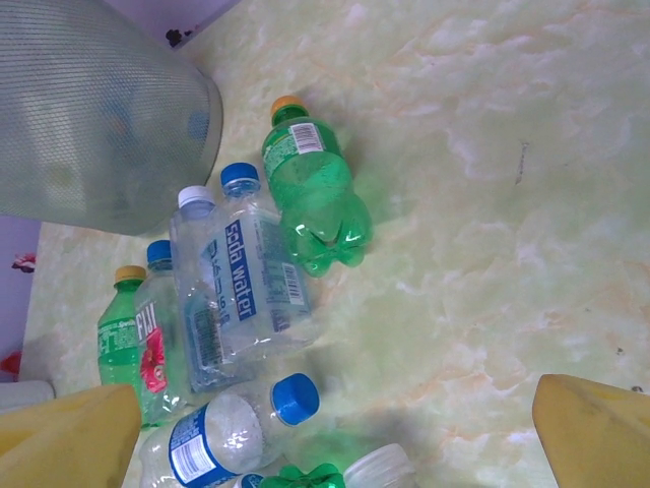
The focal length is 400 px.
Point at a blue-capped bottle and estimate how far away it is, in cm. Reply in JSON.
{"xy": [242, 431], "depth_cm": 26.2}
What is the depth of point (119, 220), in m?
0.402
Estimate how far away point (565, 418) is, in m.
0.081
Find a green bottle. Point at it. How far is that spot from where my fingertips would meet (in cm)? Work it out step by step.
Where the fingertips would meet: at (335, 399), depth ≈ 9.3 cm
Green bottle: at (326, 219), depth ≈ 24.7 cm
Forward = object depth − fingertip depth = 24.7 − 9.3 = 15.4 cm
Right of the fingertips ≈ -0.3 cm
Down from the fingertips ≈ -5.2 cm
Total distance = √(forward² + right² + down²) = √(15.4² + (-0.3)² + (-5.2)²) = 16.3 cm
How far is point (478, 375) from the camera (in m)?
0.231
